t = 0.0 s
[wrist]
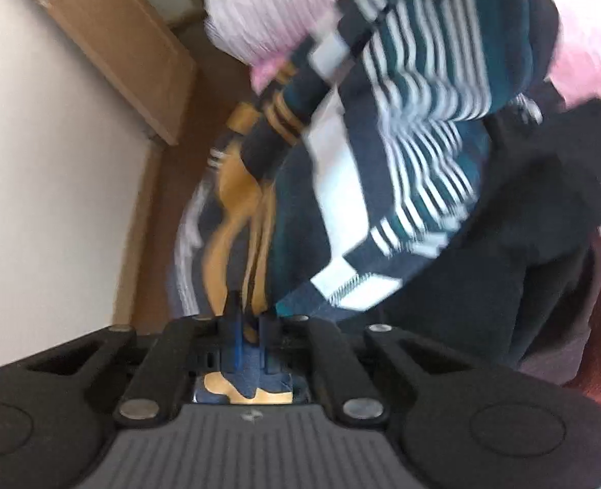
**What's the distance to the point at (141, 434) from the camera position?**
approx. 5.4cm

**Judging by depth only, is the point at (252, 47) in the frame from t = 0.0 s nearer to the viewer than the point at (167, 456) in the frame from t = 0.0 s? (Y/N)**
N

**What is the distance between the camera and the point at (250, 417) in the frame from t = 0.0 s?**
approx. 6.2cm

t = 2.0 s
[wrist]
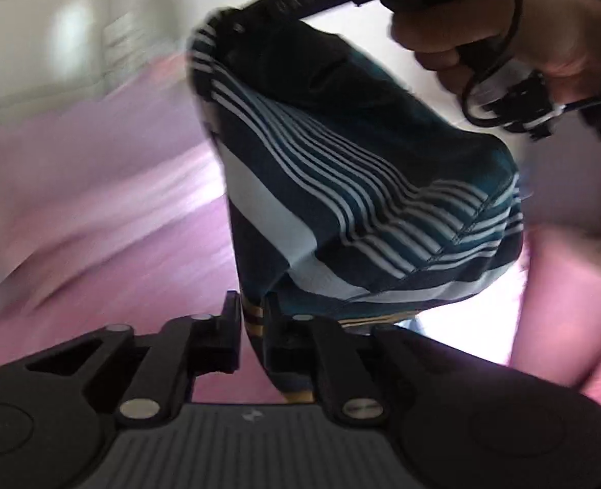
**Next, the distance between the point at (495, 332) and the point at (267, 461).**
approx. 62.6cm

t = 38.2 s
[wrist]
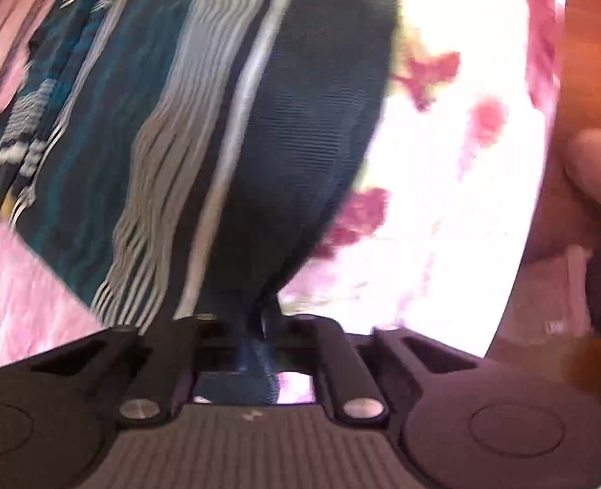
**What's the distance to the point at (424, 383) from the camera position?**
approx. 7.1cm

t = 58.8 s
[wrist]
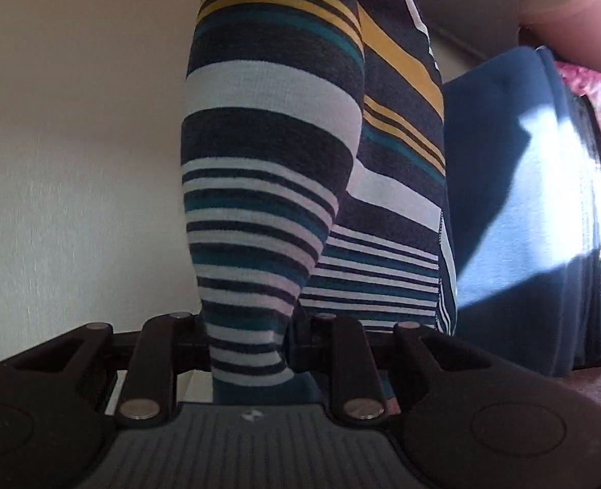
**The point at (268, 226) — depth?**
approx. 9.3cm

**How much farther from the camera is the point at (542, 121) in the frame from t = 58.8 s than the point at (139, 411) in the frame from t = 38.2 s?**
22.3cm

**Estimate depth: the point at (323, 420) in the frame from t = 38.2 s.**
approx. 6.4cm

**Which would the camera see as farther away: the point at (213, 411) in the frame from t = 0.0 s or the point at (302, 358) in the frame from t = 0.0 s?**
the point at (302, 358) in the frame from t = 0.0 s

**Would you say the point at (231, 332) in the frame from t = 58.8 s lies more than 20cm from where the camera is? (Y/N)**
N

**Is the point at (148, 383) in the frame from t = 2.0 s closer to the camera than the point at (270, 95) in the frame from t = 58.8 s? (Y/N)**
Y

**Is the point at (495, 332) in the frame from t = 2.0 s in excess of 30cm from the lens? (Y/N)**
Y

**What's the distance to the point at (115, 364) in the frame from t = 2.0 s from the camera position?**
approx. 7.6cm

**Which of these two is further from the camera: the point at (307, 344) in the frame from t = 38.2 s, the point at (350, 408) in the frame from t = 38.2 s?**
the point at (307, 344) in the frame from t = 38.2 s

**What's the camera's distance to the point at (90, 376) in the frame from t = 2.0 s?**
approx. 6.6cm

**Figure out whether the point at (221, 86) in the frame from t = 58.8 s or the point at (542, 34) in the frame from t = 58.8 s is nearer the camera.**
the point at (221, 86) in the frame from t = 58.8 s

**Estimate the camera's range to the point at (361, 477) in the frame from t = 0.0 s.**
approx. 4.8cm

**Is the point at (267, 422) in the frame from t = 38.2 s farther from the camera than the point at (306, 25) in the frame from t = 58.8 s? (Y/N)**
N

